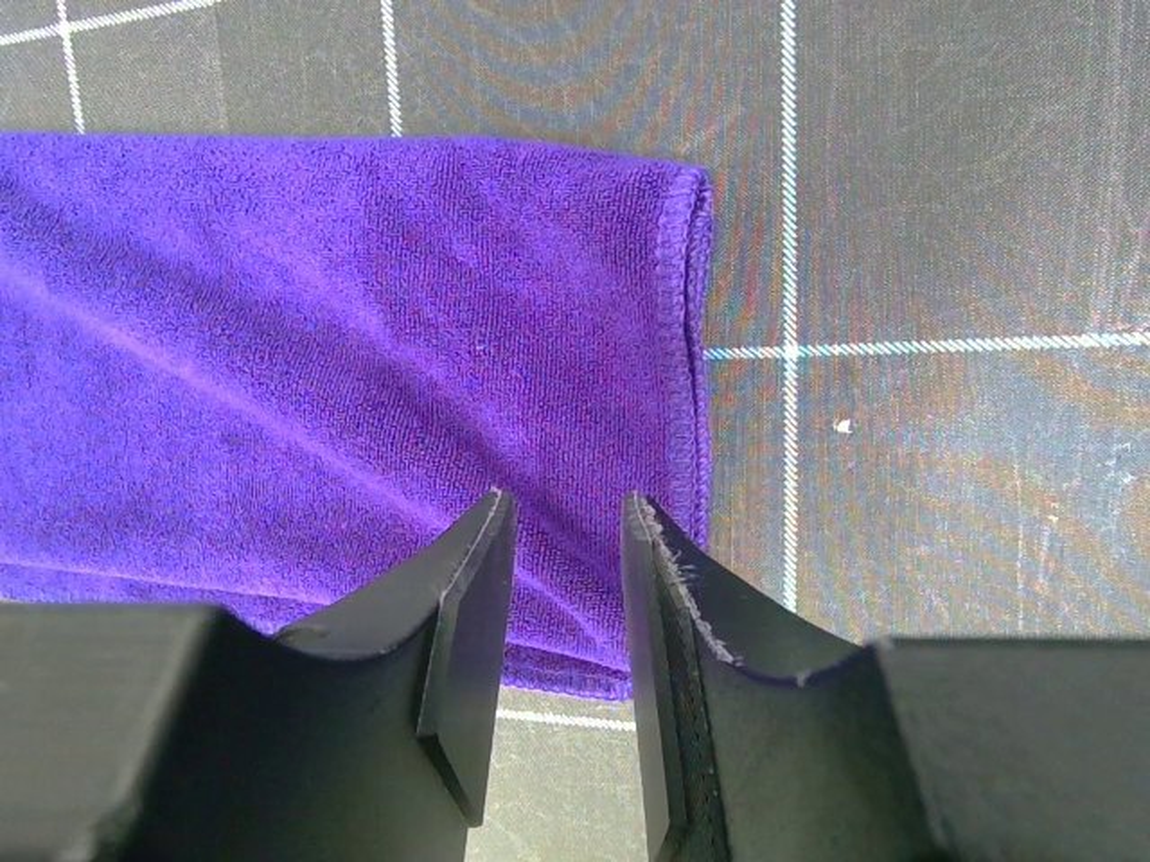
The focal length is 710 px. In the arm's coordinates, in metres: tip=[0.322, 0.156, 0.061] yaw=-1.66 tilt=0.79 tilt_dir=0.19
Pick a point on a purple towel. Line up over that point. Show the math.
Purple towel: at (281, 351)
Where the gripper would land: (601, 484)
Gap right in the picture ≈ -0.090 m
Gap up in the picture ≈ 0.033 m
Picture right, in the arm's axes = (cos(yaw), sin(yaw)) = (cos(-1.66), sin(-1.66)) = (-0.089, -0.996)
Picture up, in the arm's axes = (-sin(yaw), cos(yaw)) = (0.996, -0.089)
Move = gap right * picture right + gap up * picture up = -0.090 * (-0.089, -0.996) + 0.033 * (0.996, -0.089) = (0.041, 0.087) m
New position = tip + move = (0.322, 0.156) + (0.041, 0.087) = (0.363, 0.243) m
Length of the move = sqrt(0.041^2 + 0.087^2) = 0.096 m
Lined up already (within 0.02 m)? 0.096 >= 0.02, so no
